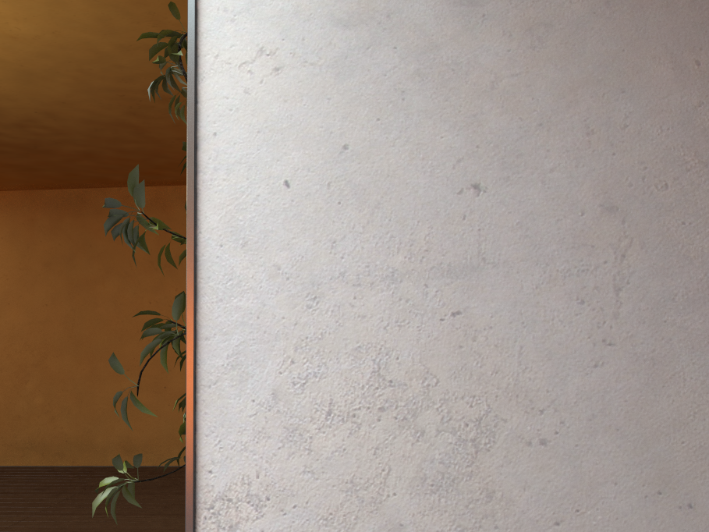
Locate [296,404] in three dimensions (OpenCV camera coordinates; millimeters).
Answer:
(-129, 310, 1545)

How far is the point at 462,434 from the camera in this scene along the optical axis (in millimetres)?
1504

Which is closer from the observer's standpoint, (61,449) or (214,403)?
(214,403)

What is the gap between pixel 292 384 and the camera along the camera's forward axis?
1.55 metres

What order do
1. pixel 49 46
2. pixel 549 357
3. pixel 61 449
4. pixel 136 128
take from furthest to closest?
1. pixel 61 449
2. pixel 136 128
3. pixel 49 46
4. pixel 549 357

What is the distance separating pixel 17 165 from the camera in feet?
21.7

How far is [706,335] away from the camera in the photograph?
58.1 inches

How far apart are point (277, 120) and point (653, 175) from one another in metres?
0.85

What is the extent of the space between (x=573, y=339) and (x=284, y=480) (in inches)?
27.9

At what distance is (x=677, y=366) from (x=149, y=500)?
206 inches

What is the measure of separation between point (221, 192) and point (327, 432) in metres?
0.60

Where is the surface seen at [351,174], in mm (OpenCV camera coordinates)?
(-7, -209, 1580)

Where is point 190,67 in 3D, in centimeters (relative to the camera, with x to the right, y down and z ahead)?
(-38, -46, 163)

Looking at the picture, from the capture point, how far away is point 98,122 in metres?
5.27

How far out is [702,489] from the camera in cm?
145

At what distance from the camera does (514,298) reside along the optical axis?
152 cm

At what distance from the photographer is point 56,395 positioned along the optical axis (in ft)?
24.6

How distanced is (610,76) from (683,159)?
0.25 meters

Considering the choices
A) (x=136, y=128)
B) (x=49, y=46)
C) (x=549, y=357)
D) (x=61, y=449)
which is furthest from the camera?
(x=61, y=449)

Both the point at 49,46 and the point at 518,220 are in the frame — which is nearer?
the point at 518,220

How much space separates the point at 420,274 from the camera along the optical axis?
1545mm

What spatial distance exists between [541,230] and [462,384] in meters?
0.38
